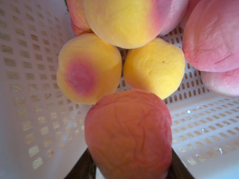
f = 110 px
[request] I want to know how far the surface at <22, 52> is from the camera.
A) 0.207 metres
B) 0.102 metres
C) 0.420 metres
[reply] B) 0.102 metres
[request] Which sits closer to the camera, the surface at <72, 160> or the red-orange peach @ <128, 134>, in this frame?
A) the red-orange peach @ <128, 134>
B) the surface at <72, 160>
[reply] A) the red-orange peach @ <128, 134>
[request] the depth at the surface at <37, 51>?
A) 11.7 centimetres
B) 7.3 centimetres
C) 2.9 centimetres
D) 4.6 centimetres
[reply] A) 11.7 centimetres
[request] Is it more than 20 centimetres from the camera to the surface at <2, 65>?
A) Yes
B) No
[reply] B) No
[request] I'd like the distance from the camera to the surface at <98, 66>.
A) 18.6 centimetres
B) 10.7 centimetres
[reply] B) 10.7 centimetres
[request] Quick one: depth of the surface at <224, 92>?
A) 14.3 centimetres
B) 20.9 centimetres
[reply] A) 14.3 centimetres
